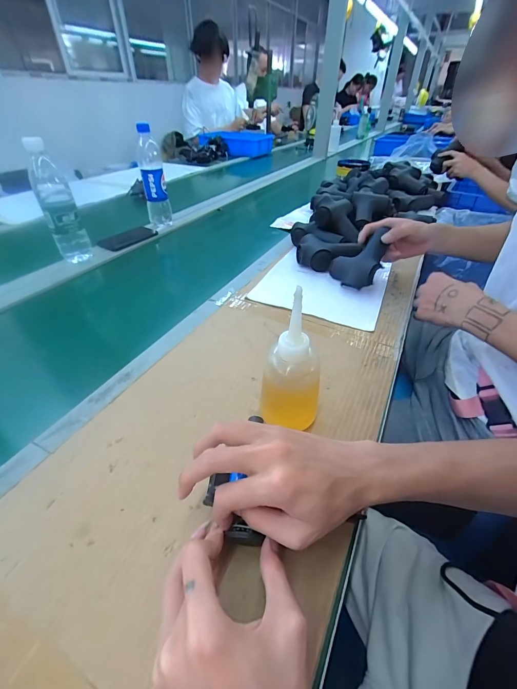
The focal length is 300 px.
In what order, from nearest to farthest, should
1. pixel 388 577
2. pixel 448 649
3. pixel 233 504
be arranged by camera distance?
pixel 233 504
pixel 448 649
pixel 388 577

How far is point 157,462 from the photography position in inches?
12.30

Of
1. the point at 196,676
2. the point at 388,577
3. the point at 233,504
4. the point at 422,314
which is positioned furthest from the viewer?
the point at 422,314

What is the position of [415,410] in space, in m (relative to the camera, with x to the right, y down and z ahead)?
(0.299, 0.126, 0.577)

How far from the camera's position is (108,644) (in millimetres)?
211

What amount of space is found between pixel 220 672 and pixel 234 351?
0.334 metres

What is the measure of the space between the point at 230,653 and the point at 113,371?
2.725 feet

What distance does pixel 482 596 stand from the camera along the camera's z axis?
0.390 metres

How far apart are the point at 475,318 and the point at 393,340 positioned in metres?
0.113

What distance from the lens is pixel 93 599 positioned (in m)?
0.229

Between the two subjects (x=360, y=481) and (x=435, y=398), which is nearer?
(x=360, y=481)

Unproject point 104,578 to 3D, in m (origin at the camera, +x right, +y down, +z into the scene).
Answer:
(-0.122, 0.185, 0.238)

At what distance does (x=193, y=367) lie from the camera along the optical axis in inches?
16.80

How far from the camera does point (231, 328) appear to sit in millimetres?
491

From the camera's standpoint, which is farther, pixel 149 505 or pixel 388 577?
pixel 388 577

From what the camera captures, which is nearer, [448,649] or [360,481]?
[360,481]

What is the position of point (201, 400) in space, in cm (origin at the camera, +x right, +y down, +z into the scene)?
(-7.0, 6.9, 37.6)

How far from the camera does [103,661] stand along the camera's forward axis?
205mm

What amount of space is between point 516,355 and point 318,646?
41.5 centimetres

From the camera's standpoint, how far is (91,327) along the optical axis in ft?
2.668

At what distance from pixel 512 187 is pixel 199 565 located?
4.404 feet

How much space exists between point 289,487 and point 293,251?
60.9 cm

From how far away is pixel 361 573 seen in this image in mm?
469
